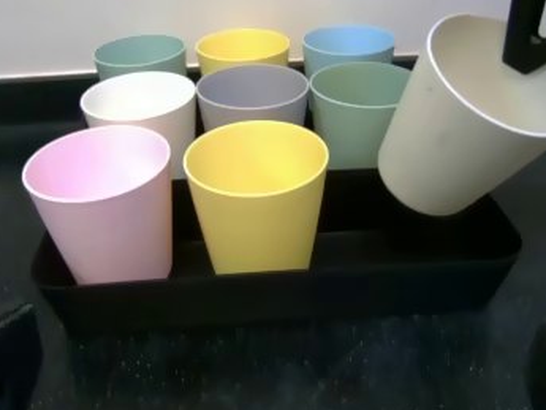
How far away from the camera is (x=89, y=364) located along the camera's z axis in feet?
0.89

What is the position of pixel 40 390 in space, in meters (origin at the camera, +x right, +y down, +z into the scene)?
(-0.117, 0.093, 0.257)

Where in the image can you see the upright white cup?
[138, 111]

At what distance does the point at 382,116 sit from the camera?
31.3 centimetres

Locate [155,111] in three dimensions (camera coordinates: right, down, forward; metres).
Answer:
(-0.083, -0.066, 0.357)

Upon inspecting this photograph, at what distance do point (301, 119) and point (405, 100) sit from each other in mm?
102

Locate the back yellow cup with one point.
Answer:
[242,51]

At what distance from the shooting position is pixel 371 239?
1.127 ft

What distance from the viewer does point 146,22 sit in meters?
0.47

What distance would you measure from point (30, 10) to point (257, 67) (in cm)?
24.0

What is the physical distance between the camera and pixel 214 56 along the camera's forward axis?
0.43m

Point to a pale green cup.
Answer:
(355, 103)

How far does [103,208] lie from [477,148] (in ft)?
0.57

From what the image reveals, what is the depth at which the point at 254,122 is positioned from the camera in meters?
0.29

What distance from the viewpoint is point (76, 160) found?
288 mm

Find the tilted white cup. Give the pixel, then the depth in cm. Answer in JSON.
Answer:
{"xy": [481, 119], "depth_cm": 21.6}

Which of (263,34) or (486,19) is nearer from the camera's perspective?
(486,19)

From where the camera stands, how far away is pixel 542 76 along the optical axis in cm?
24.5

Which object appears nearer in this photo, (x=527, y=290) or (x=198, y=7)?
(x=527, y=290)

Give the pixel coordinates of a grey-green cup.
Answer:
(141, 56)

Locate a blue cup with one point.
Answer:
(347,48)

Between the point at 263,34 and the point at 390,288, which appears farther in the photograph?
the point at 263,34

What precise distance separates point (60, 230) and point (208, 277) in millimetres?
77
